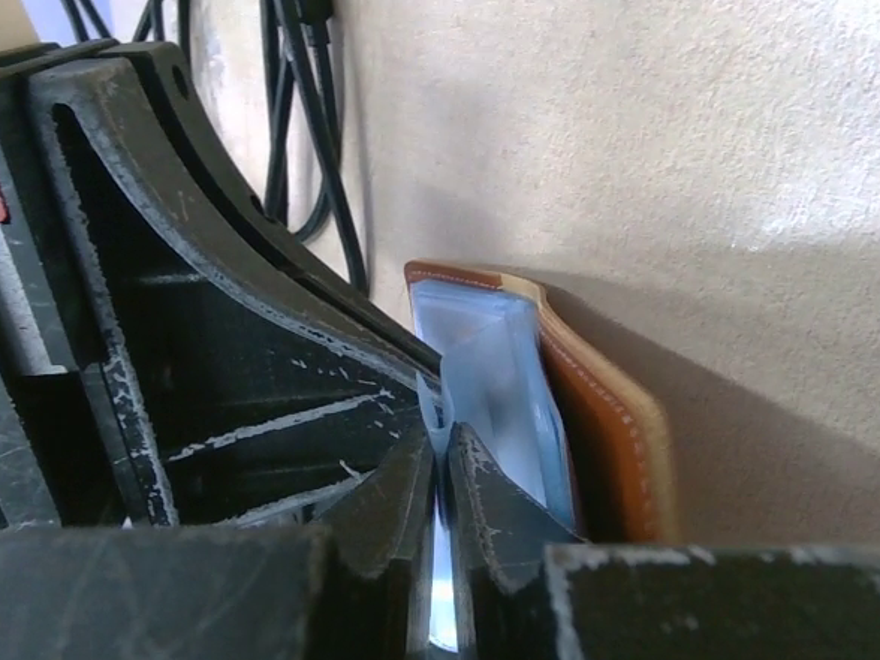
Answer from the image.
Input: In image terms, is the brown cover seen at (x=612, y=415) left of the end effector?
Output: Nope.
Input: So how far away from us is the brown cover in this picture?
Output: Roughly 127 mm.
